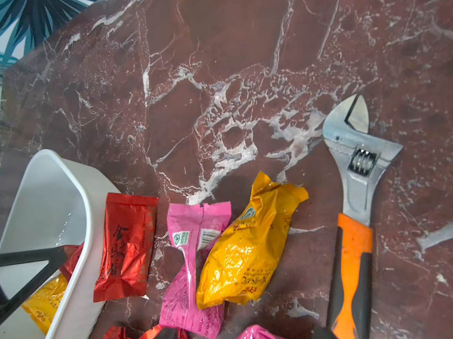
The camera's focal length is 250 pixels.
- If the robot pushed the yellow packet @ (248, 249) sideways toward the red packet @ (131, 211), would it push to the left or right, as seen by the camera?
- left
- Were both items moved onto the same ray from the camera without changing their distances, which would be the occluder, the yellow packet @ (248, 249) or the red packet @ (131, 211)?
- the yellow packet
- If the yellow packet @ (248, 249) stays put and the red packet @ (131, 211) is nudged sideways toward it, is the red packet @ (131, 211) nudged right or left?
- right
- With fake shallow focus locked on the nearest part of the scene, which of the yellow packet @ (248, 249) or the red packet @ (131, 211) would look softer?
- the red packet
